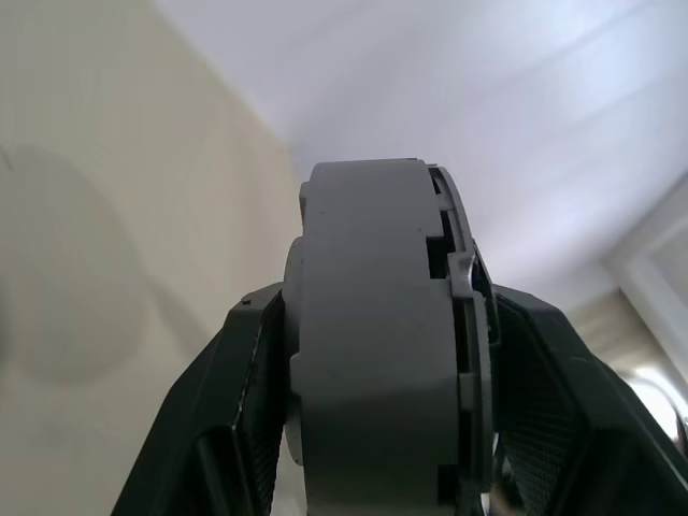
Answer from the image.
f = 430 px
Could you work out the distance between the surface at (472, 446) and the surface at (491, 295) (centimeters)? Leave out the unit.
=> 3
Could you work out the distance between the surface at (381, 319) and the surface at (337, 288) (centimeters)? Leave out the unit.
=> 1
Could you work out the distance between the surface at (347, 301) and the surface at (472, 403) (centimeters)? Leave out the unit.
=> 3
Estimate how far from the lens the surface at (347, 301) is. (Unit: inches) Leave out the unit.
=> 3
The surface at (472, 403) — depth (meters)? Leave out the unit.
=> 0.07
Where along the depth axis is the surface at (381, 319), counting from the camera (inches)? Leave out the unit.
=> 3
